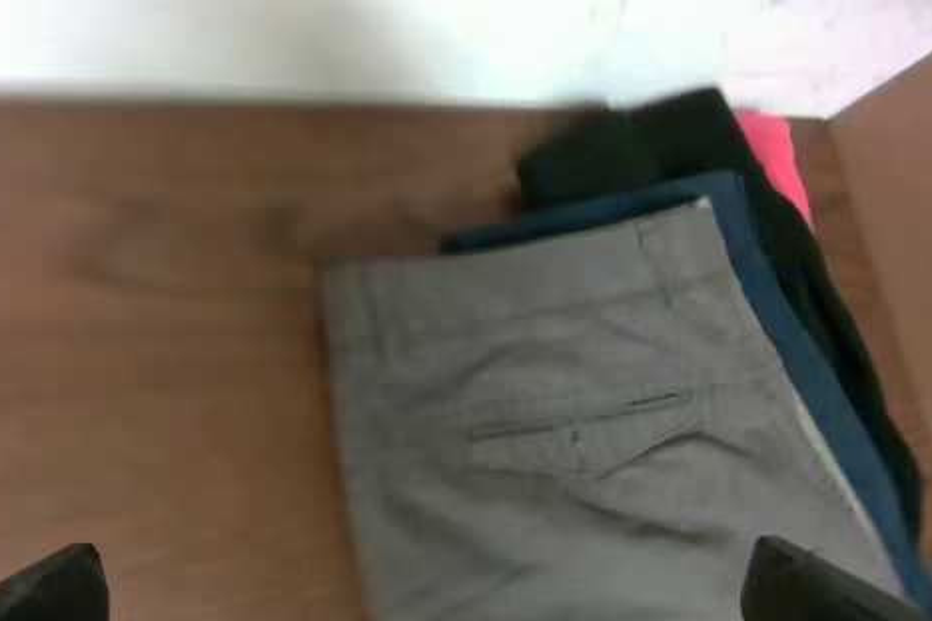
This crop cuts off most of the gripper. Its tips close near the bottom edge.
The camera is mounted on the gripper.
Question: Side of the grey cloth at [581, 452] with respect to the end effector: left or right?
[A] right [B] left
Answer: A

Question: How far should I advance the hand so its fingertips are level with the grey cloth?
[A] 370 mm [B] 206 mm
Answer: B

